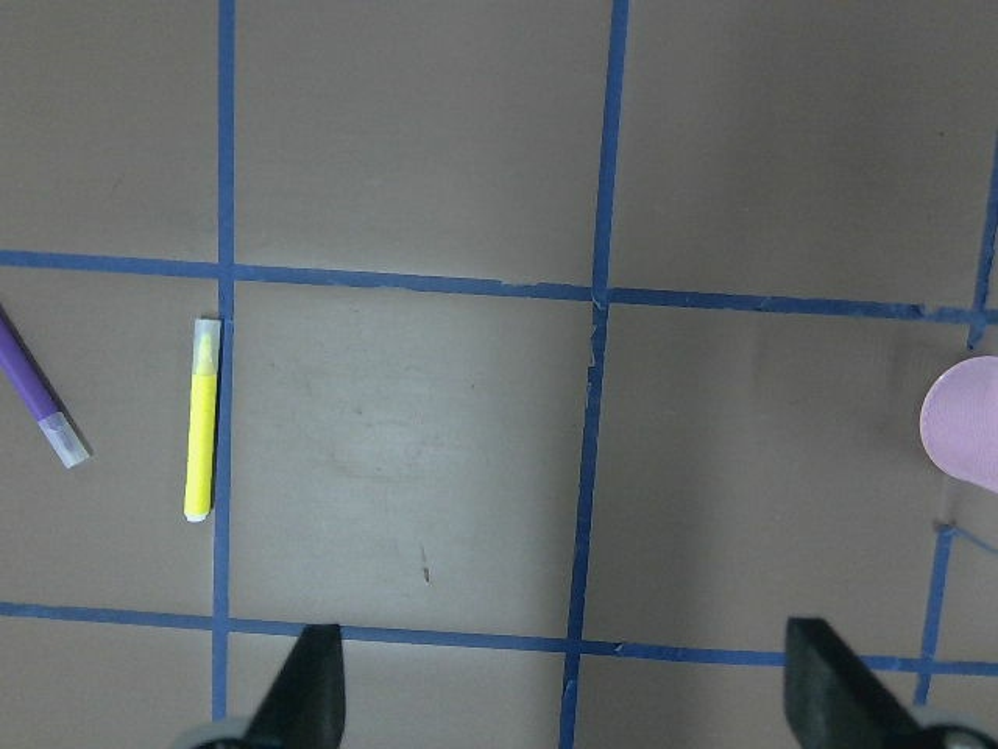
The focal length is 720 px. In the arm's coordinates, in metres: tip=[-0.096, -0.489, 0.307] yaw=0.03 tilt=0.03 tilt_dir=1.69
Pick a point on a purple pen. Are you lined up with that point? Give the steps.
Purple pen: pixel (16, 362)
Where the gripper would land: (527, 424)
Offset right in the picture ≈ -0.327 m
Offset up in the picture ≈ 0.048 m
Picture right, in the arm's axes = (cos(yaw), sin(yaw)) = (cos(0.03), sin(0.03)) = (1.000, 0.030)
Picture up, in the arm's axes = (-sin(yaw), cos(yaw)) = (-0.030, 1.000)
Move = offset right × picture right + offset up × picture up = -0.327 × (1.000, 0.030) + 0.048 × (-0.030, 1.000) = (-0.328, 0.038) m
New position = tip + move = (-0.096, -0.489) + (-0.328, 0.038) = (-0.424, -0.451) m
Distance to move = √((-0.328)² + 0.038²) = 0.330 m
Lined up (within 0.02 m)? 0.330 ≥ 0.02, so no
